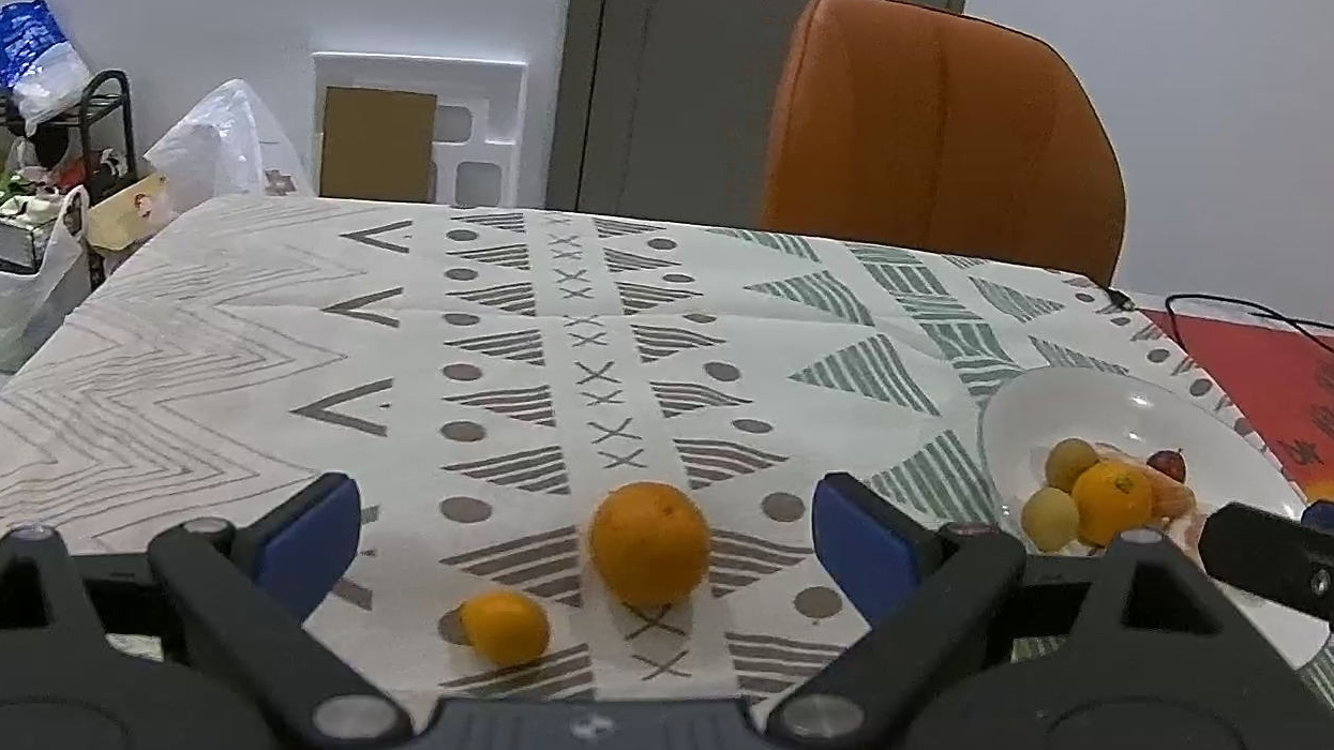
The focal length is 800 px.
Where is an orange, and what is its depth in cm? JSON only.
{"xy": [648, 539], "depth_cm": 24.3}
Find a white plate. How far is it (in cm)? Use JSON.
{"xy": [1040, 408], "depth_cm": 34.0}
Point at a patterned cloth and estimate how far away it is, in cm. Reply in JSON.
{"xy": [493, 370], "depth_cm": 36.6}
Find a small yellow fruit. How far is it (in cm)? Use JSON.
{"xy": [505, 626], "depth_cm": 22.6}
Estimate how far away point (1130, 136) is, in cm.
109.3
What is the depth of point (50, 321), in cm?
137.1
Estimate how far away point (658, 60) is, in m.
1.655
